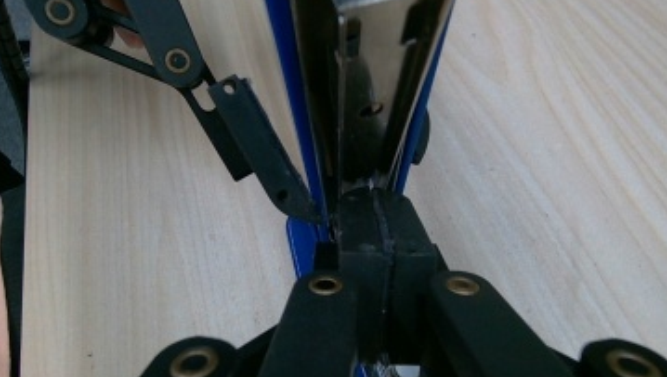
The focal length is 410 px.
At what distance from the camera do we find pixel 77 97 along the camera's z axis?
0.731 feet

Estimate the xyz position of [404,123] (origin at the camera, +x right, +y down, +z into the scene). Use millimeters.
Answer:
(14, -13, 80)

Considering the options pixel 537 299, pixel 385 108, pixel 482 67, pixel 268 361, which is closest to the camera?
pixel 268 361

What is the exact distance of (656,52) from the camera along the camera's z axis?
0.622ft

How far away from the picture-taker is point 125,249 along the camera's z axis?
180 millimetres

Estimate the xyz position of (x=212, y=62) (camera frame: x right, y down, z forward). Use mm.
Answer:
(-66, -69, 221)

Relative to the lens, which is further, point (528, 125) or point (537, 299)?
point (528, 125)

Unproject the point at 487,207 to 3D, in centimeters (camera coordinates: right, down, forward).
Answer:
(6.4, 0.8, 16.7)

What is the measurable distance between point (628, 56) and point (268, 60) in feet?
0.580

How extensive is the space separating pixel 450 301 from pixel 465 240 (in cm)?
10.2

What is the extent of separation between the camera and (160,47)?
0.091 metres

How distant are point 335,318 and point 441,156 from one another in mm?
132

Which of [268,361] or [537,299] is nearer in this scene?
[268,361]

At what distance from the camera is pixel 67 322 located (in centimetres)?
16.9

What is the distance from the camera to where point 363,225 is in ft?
0.276

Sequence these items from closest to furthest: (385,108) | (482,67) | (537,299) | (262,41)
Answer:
(385,108) < (537,299) < (482,67) < (262,41)

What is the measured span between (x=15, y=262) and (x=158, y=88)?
4.43 inches

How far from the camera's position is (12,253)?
7.97 inches

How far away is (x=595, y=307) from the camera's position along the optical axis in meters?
0.146

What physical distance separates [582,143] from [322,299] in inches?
6.27

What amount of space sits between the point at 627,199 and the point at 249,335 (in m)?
0.160

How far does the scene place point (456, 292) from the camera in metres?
0.068
